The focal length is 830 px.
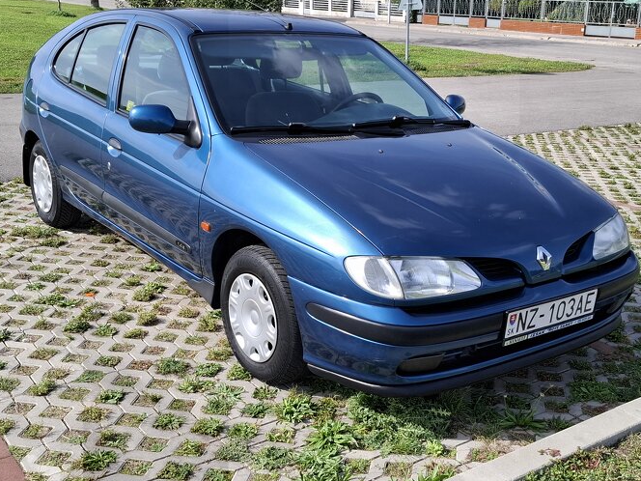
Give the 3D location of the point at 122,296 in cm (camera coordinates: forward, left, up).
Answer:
(506, 119, -33)

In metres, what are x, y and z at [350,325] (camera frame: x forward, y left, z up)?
(3.30, -0.12, -0.34)

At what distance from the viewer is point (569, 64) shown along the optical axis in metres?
20.9

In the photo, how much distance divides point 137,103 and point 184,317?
1.25 m

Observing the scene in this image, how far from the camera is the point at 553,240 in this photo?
355 centimetres

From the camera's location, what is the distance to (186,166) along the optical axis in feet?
13.8

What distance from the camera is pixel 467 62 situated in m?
20.6

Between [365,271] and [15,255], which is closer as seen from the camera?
[365,271]

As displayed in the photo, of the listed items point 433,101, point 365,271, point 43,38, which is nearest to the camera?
point 365,271

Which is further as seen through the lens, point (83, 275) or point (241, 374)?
point (83, 275)

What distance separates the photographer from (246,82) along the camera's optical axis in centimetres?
446

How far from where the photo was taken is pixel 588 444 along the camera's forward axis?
3.27 metres

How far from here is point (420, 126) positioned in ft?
15.2

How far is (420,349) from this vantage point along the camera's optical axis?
326cm

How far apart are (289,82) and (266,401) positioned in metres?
1.84

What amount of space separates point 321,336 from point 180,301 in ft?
5.73

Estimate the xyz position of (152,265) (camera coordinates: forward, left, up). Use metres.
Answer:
(5.59, 1.12, -0.16)

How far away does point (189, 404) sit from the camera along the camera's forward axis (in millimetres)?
3767

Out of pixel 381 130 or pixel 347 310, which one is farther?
pixel 381 130

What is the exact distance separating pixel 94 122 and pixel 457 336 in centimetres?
287

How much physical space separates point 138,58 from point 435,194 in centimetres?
219

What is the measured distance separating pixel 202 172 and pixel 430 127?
1.35 meters

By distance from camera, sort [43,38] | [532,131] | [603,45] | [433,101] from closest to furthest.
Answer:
[433,101] < [532,131] < [43,38] < [603,45]
